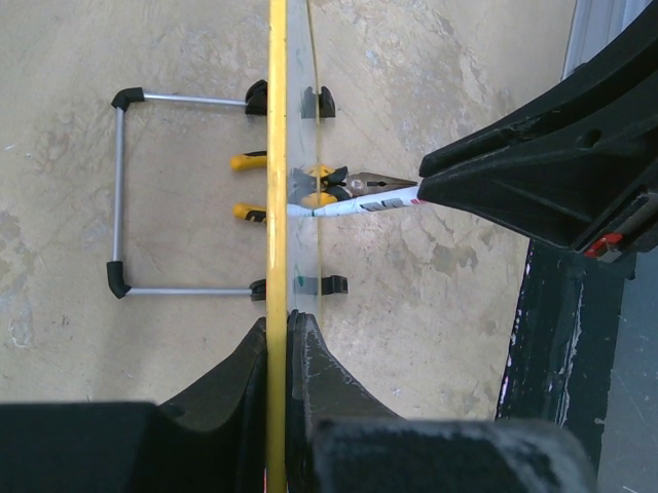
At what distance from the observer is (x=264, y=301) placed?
0.344 m

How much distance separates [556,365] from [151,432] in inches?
17.54

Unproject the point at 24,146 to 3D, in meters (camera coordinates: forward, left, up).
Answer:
(0.301, 0.215, 0.071)

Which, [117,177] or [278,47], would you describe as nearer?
[278,47]

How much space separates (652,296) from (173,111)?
49.2cm

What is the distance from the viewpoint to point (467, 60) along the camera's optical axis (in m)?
0.445

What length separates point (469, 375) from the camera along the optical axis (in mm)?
384

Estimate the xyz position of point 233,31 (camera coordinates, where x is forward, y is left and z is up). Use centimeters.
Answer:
(36.9, 8.1, 18.2)

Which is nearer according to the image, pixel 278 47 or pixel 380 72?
pixel 278 47

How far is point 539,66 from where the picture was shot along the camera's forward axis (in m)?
0.476

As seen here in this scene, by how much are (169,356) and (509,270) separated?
30.6 centimetres

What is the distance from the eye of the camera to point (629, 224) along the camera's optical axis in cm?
19.5

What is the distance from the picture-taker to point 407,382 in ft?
1.193

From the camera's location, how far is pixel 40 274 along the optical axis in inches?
11.44

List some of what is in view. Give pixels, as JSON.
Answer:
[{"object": "wire stand", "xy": [117, 194]}]

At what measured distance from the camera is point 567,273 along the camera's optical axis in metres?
0.432

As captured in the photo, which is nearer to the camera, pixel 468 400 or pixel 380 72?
pixel 468 400

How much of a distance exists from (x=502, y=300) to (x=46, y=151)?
1.285 ft
